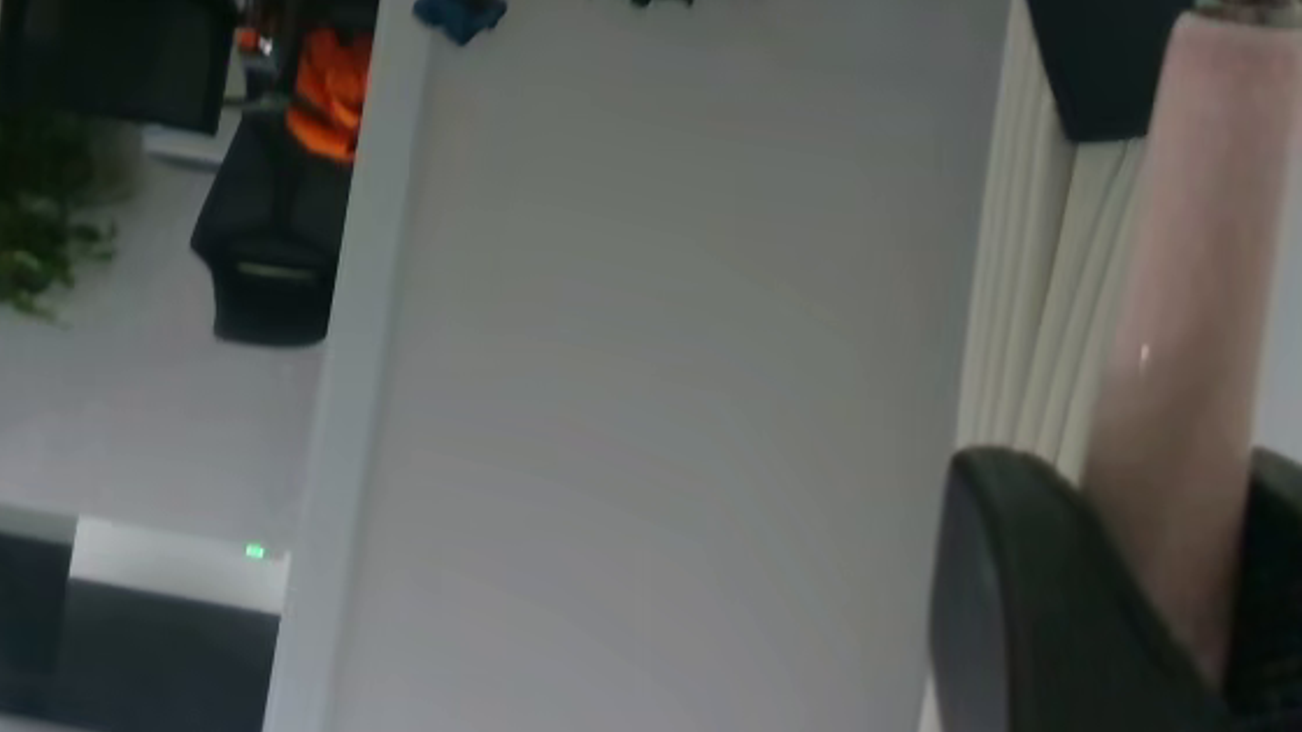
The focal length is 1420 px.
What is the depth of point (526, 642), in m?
1.602
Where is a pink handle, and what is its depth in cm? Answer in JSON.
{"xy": [1186, 354], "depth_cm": 10.9}
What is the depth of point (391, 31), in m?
1.662
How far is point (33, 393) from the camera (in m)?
5.862
